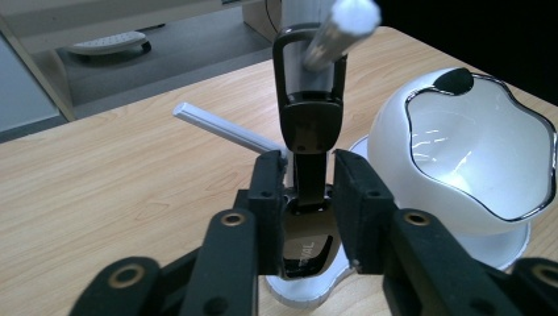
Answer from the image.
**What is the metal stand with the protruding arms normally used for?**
Hanging things on

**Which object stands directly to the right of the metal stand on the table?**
A glossy white rounded bowl

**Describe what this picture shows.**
A black gripper is holding a dark strap-like item hanging from a metal stand on a wooden table, beside a glossy white rounded bowl with a wavy rim.

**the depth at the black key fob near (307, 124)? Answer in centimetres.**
8.8cm

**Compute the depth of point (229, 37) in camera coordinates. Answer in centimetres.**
175.3cm

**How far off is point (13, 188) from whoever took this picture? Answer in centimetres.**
29.0cm

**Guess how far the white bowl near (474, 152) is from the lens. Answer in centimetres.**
26.1cm

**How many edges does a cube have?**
12

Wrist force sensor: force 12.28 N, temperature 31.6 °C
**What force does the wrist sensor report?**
12.28 N

